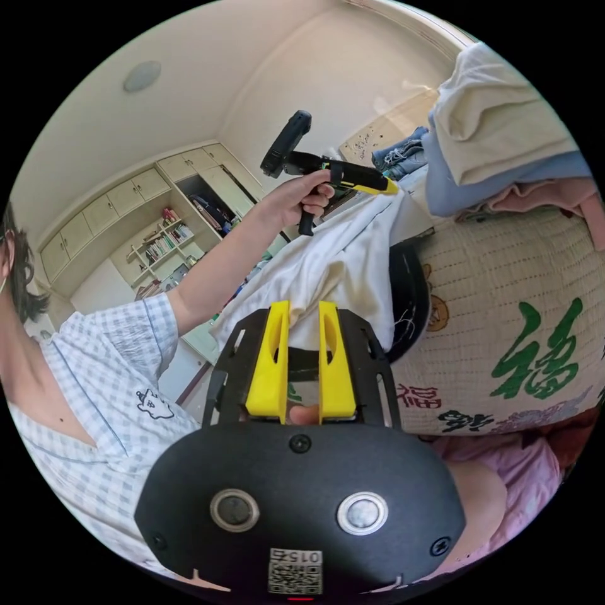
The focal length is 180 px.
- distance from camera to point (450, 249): 131 millimeters
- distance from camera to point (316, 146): 1932 millimeters
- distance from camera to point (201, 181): 2168 millimeters
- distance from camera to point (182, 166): 1879 millimeters
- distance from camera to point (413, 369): 176 millimeters
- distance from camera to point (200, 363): 2495 millimeters
